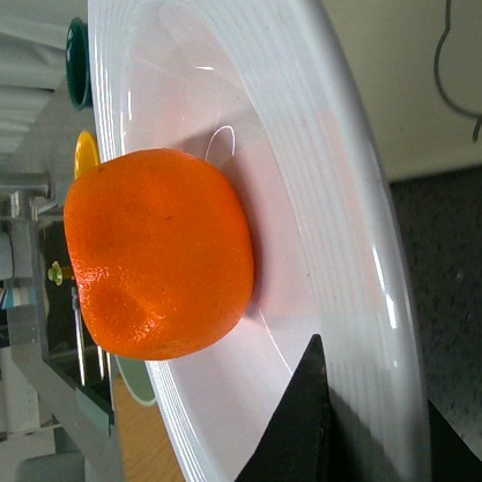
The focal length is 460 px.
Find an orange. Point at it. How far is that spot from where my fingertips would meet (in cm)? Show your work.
Where the fingertips would meet: pixel (330, 347), depth ≈ 10.0 cm
Orange: pixel (157, 253), depth ≈ 13.9 cm
Forward = object depth - fingertip depth = 13.9 - 10.0 = 3.9 cm
Right of the fingertips ≈ -4.9 cm
Down from the fingertips ≈ -1.9 cm
Total distance = √(forward² + right² + down²) = √(3.9² + (-4.9)² + (-1.9)²) = 6.5 cm
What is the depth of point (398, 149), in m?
0.212
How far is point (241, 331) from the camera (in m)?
0.188
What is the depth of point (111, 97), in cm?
19.9
